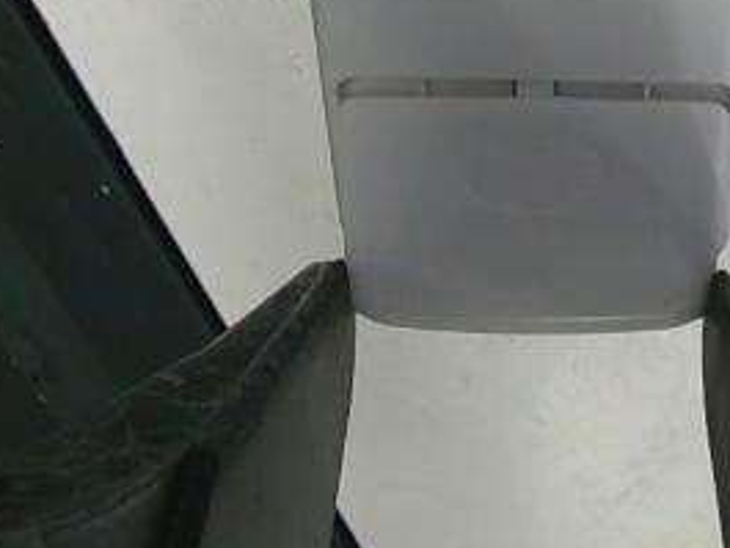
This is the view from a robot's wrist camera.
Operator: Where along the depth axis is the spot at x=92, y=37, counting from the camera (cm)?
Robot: 31.5 centimetres
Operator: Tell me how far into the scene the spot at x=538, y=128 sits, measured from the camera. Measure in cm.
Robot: 12.9 centimetres
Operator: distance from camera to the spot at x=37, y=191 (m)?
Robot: 0.340 metres
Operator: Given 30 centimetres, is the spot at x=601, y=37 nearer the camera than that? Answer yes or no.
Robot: Yes
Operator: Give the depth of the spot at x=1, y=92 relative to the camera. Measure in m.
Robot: 0.327 metres
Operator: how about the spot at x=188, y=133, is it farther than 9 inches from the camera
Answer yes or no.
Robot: Yes
